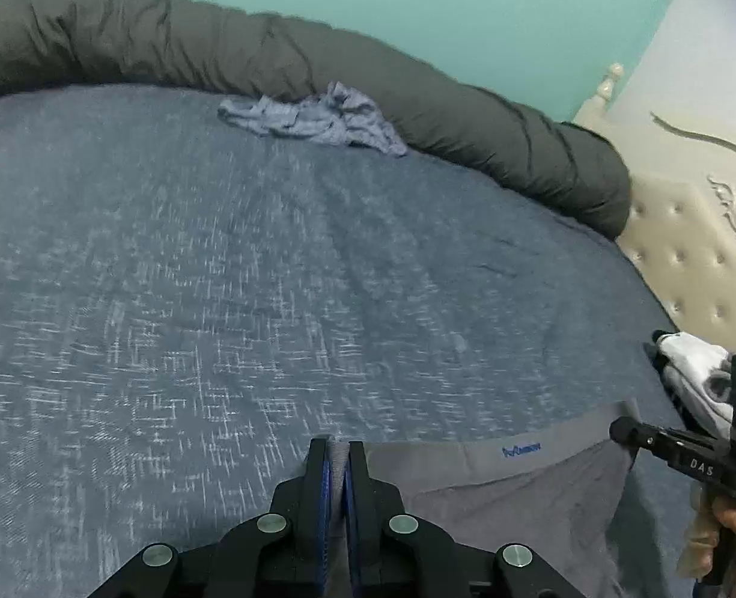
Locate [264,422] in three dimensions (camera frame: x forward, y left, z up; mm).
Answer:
(200, 60, -71)

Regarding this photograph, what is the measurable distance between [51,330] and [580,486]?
0.41 m

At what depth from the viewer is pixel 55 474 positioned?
119 mm

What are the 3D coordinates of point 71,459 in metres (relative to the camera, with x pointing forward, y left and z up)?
(0.130, 0.151, -0.077)

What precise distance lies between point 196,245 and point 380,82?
55.6 cm

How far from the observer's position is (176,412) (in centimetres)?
17.8

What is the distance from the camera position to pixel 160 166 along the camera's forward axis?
33.6 cm

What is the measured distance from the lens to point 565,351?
427mm

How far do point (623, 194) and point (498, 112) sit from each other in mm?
436

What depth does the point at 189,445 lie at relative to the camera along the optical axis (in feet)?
0.56

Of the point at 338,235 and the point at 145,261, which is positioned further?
the point at 338,235

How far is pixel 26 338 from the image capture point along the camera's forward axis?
15.7 cm

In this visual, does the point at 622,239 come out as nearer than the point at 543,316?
No

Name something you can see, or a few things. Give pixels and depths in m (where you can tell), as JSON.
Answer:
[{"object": "blue bed sheet", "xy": [151, 303], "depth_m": 0.221}, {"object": "rolled dark grey duvet", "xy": [272, 61], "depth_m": 0.543}, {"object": "padded headboard", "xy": [711, 255]}, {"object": "crumpled blue-grey garment", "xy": [314, 120], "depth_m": 0.575}]

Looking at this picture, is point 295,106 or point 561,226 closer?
point 295,106

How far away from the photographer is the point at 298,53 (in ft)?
1.86

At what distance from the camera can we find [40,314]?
17.2 cm

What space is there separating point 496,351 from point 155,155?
426mm
